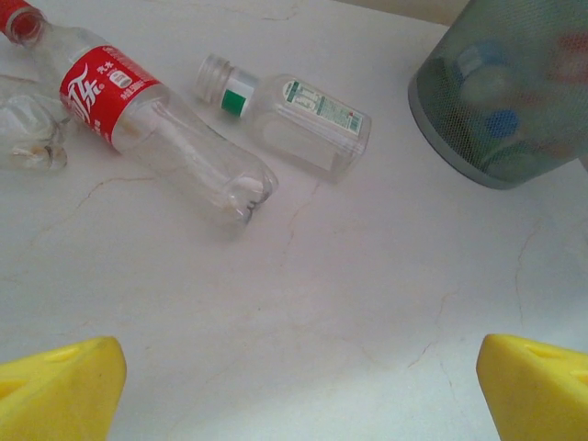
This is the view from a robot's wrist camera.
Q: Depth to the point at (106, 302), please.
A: Around 24.1 cm
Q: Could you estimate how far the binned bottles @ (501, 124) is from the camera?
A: Around 38.4 cm
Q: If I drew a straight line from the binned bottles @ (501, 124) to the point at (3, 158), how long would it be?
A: Around 43.9 cm
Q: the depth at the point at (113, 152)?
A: Around 28.9 cm
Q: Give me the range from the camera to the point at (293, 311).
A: Around 28.8 cm
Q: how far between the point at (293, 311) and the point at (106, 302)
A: Around 13.5 cm
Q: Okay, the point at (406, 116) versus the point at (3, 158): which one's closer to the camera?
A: The point at (3, 158)
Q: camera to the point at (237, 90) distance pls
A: Around 31.3 cm
